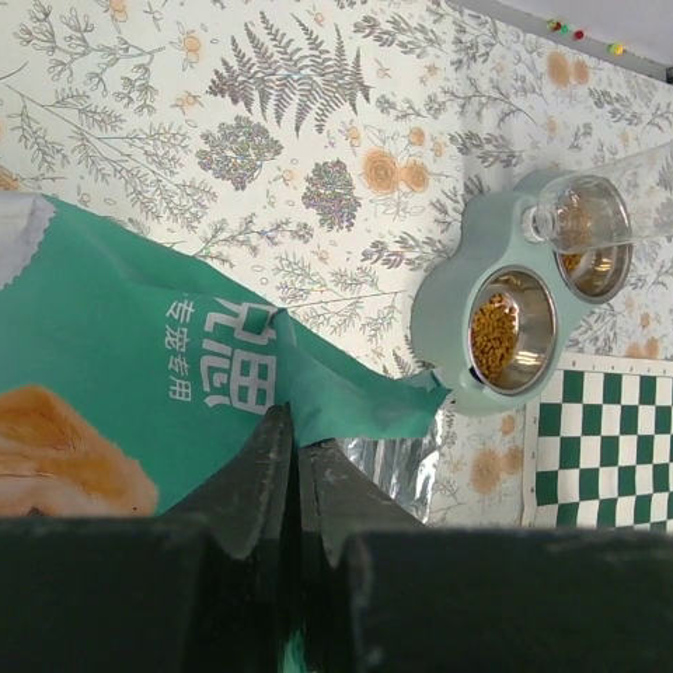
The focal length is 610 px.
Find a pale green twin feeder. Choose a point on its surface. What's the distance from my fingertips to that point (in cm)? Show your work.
Where the fingertips would meet: at (294, 419), depth ~ 14.9 cm
Pale green twin feeder: at (550, 232), depth ~ 55.4 cm
Forward = object depth - fingertip depth = 55.4 - 14.9 = 40.5 cm
Right of the fingertips ~ 23.0 cm
Down from the fingertips ~ -12.1 cm
Distance = sqrt(forward**2 + right**2 + down**2) = sqrt(40.5**2 + 23.0**2 + (-12.1)**2) = 48.1 cm
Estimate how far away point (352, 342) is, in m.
0.531
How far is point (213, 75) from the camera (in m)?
0.466
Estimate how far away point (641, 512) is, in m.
0.747
